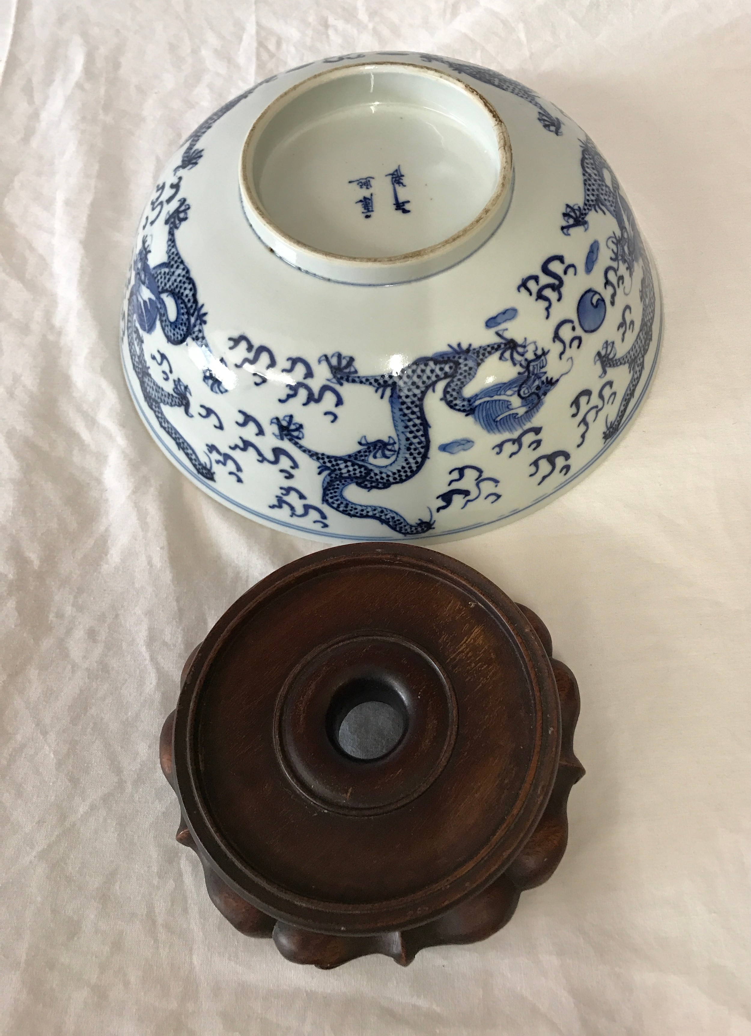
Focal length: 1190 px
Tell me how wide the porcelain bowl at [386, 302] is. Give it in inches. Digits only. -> 8.2
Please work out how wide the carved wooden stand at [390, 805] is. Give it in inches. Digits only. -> 6.1
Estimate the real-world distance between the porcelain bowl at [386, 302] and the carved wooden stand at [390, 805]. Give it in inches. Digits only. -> 7.2
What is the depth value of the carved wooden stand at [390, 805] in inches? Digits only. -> 16.8
